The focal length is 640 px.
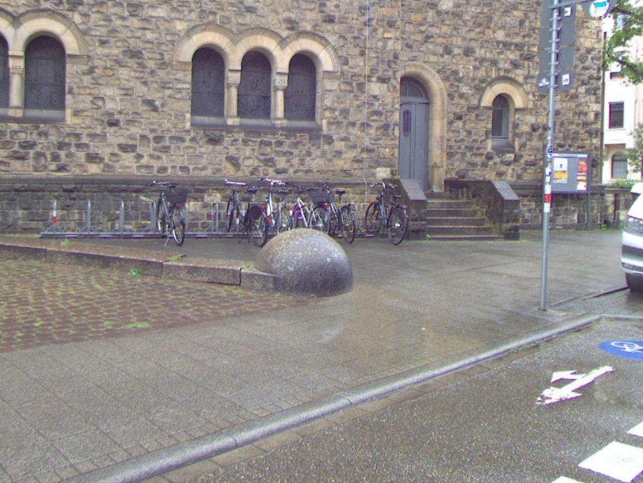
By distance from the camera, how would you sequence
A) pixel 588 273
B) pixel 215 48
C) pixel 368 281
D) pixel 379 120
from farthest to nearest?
pixel 379 120 > pixel 215 48 > pixel 588 273 > pixel 368 281

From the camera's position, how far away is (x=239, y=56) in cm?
1288

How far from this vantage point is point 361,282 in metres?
8.50

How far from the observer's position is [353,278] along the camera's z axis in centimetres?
815

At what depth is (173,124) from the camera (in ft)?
41.1

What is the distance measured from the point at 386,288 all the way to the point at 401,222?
458 cm

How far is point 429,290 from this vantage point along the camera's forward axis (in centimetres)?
823

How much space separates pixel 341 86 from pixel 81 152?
5.60m

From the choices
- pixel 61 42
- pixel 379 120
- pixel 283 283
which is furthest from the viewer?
pixel 379 120

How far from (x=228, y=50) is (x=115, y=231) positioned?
13.8ft

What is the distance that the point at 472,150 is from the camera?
1633 centimetres

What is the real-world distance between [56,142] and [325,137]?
5.52 m

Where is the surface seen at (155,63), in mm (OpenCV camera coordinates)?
(-3275, -3383, 12223)

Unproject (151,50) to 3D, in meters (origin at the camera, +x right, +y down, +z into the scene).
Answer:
(-3.35, -3.62, 12.18)

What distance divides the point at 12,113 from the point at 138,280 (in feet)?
18.5

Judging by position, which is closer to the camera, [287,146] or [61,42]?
[61,42]

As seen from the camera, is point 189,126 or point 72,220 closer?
point 72,220

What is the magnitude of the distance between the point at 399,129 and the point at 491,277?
24.0 feet

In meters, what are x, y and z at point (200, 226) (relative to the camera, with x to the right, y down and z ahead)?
(-2.45, -0.28, 12.80)

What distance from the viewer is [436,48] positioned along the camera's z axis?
1573 centimetres

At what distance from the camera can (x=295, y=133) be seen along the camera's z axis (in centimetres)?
1346

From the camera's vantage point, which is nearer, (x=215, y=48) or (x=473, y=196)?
(x=215, y=48)

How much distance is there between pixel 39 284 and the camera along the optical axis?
7080 millimetres
